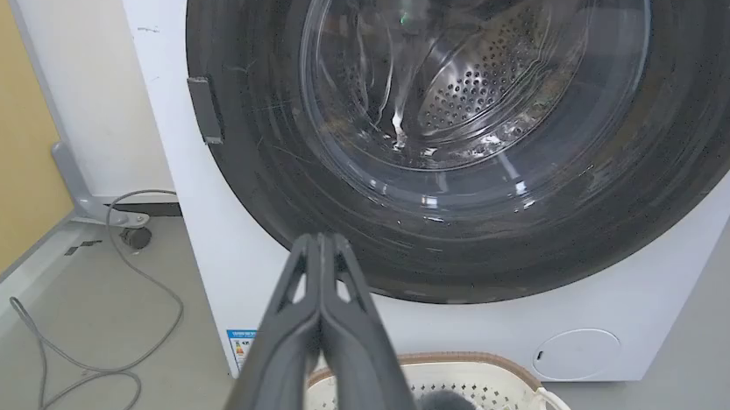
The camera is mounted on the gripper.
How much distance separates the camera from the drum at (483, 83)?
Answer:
45.8 cm
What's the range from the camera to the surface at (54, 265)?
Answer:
98.6 cm
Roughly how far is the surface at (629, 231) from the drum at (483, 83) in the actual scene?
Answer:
20.9 cm
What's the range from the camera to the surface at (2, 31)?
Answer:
81.8 cm
